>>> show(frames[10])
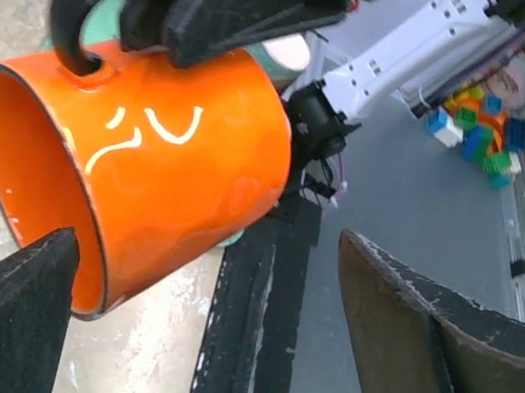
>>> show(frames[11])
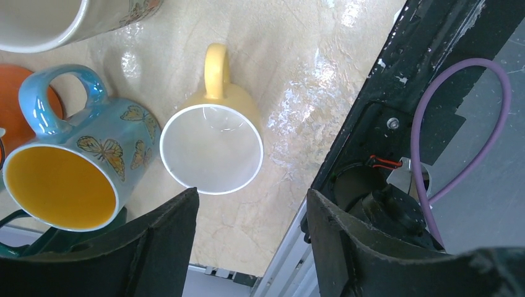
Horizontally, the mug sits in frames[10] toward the left.
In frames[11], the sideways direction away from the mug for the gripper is right.
